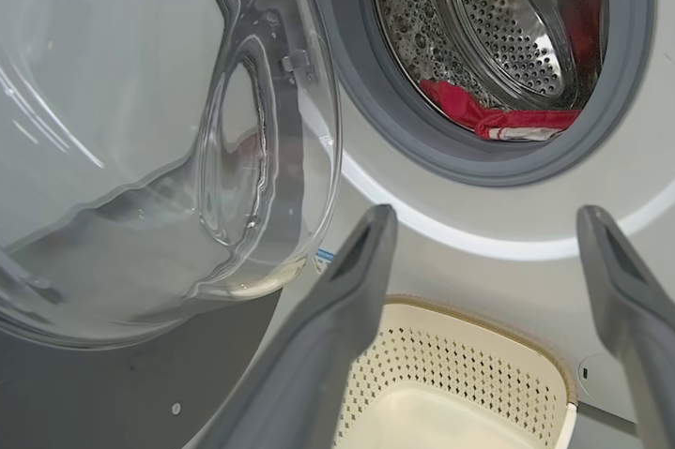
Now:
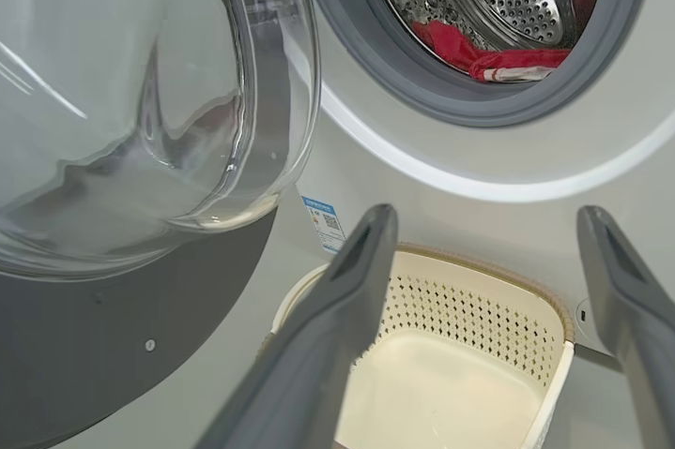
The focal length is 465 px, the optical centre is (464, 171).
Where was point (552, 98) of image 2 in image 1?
[557, 162]
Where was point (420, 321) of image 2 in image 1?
[420, 374]
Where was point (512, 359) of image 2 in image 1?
[513, 416]
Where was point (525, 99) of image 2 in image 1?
[531, 162]
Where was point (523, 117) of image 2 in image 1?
[528, 179]
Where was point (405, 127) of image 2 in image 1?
[411, 183]
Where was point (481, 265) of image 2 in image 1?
[483, 320]
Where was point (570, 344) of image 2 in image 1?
[573, 406]
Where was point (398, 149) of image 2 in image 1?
[404, 203]
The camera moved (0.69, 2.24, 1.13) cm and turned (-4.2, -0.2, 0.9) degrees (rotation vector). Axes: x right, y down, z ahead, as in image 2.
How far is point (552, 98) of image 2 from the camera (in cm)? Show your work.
Same point in image 1: (557, 162)
Lens distortion: small
Corrected for the turn = (557, 162) rotated by (4.2, 0.2, -0.9) degrees = (559, 126)
Disparity in y = 126 − 98 = 28 px
Pixels from centre = 126 − 171 = -45 px
Depth = (focal length × move down − pixels from centre × move ahead) / disparity = (465 × 2.24 − (-45) × 1.13) / 28 = (1041.6 − (-50.85)) / 28 = 1092.45 / 28 = 39.0 cm
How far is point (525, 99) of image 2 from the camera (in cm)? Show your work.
Same point in image 1: (531, 162)
Lens distortion: small
Corrected for the turn = (531, 162) rotated by (4.2, 0.2, -0.9) degrees = (533, 127)
Disparity in y = 127 − 99 = 28 px
Pixels from centre = 127 − 171 = -44 px
Depth = (focal length × move down − pixels from centre × move ahead) / disparity = (465 × 2.24 − (-44) × 1.13) / 28 = (1041.6 − (-49.72)) / 28 = 1091.32 / 28 = 39.0 cm
